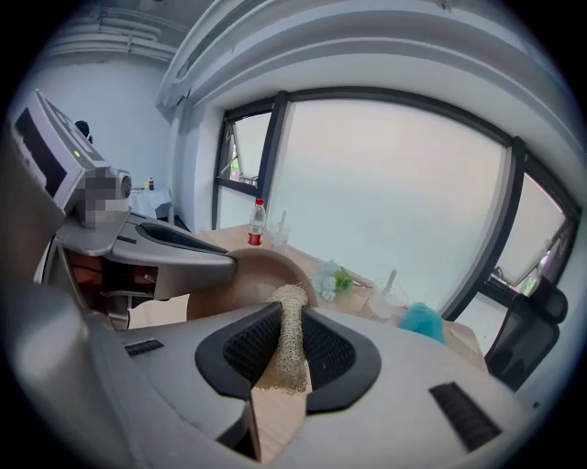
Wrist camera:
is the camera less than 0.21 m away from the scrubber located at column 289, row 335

yes

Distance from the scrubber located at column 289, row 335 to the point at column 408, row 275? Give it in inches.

about 38.0 in

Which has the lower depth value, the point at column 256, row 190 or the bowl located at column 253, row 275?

the bowl located at column 253, row 275

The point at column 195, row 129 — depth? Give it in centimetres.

about 118.4 cm

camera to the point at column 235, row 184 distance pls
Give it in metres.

about 1.347 m

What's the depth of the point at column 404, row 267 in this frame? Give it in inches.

about 28.2 in

